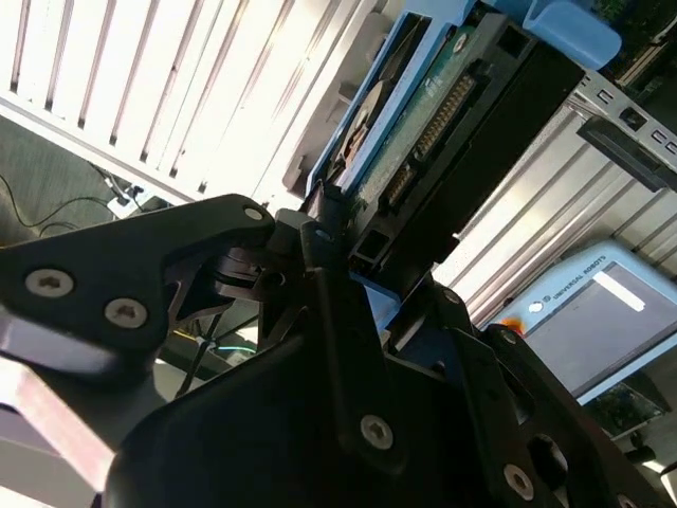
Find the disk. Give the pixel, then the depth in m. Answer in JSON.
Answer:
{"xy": [444, 106], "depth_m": 0.104}

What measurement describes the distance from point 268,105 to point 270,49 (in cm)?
5.9

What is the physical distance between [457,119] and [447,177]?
0.047 ft

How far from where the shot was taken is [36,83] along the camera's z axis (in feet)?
1.584

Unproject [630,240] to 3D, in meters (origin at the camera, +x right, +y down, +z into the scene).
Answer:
(0.380, -0.015, 0.535)

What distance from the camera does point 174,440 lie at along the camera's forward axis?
57 millimetres

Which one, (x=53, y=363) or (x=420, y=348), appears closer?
(x=53, y=363)

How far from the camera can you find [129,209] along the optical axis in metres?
1.499

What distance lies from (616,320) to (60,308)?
0.660 metres

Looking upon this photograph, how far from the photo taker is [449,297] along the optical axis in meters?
0.126

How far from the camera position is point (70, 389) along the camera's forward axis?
2.45 inches

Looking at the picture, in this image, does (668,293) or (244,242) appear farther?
(668,293)

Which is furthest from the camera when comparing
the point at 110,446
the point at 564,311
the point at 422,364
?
the point at 564,311

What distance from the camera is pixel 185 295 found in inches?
3.93

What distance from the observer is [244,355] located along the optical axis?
1.827 meters

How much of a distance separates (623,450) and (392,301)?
8.363ft

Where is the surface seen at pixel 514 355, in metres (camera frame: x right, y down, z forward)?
(0.048, 0.028, 0.113)

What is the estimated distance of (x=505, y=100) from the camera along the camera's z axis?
3.88 inches
